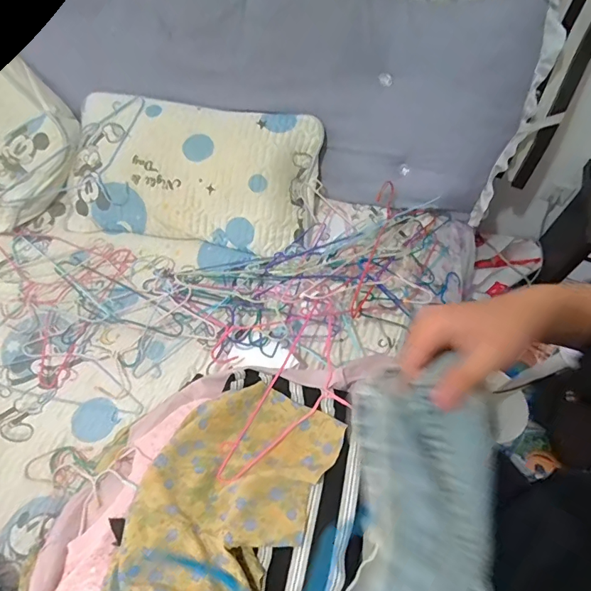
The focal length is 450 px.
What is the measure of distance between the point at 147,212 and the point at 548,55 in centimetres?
102.2

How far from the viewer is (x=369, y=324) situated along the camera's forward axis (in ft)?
3.398

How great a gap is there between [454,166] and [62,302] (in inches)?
41.63

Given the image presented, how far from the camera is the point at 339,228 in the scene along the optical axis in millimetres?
1161

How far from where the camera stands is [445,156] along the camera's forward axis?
1227 mm

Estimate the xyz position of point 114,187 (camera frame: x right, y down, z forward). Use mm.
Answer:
(-452, -269, 1132)

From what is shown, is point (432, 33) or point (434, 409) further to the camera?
point (432, 33)

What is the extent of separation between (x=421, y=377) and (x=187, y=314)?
781mm

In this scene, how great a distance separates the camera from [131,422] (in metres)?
0.928

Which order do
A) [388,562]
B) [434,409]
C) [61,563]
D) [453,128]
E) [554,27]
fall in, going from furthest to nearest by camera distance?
[453,128], [554,27], [61,563], [434,409], [388,562]

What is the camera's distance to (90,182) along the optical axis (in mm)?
1143

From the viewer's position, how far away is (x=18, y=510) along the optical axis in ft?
2.692

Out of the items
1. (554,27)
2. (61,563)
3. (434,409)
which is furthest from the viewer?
(554,27)

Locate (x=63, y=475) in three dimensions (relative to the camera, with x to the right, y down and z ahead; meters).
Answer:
(-0.441, 0.343, 0.862)

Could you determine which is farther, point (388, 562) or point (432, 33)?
point (432, 33)

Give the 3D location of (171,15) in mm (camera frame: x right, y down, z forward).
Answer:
(-341, -769, 1245)

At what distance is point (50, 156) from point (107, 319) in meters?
0.466

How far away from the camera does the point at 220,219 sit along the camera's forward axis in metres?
1.126

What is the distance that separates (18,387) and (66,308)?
0.645 feet

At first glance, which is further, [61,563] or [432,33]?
[432,33]

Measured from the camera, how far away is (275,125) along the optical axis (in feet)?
3.808

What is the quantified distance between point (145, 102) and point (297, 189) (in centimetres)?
46.6

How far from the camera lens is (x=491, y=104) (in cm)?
111.6
